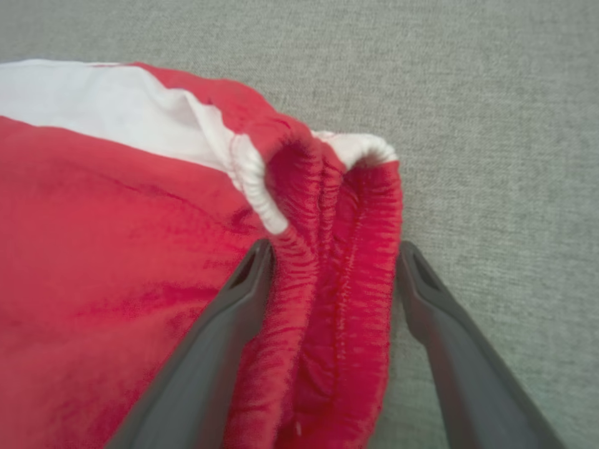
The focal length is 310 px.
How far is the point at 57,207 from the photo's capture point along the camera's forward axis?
123 mm

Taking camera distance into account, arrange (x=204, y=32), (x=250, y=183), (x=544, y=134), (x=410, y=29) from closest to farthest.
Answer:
(x=250, y=183) → (x=544, y=134) → (x=410, y=29) → (x=204, y=32)

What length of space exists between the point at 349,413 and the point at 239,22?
0.176 meters

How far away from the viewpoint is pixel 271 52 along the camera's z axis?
14.1 centimetres

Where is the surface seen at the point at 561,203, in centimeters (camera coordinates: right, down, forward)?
(8.3, -0.7, 9.0)

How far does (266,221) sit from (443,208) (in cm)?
5.8

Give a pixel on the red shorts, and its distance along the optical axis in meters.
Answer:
(79,261), 0.114 meters

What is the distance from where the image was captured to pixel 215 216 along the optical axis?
107 mm

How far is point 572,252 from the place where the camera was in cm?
8.5

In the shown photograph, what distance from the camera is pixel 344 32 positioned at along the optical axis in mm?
136

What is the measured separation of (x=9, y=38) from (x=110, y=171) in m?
0.193

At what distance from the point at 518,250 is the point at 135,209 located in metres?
0.130

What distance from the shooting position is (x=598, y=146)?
3.68 inches

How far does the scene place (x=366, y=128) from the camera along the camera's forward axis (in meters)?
0.115

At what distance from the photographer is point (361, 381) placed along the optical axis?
0.085 meters

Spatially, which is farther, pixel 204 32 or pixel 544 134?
pixel 204 32

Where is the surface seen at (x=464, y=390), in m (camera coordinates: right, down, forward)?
(0.033, 0.033, 0.059)

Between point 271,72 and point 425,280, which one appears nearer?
point 425,280
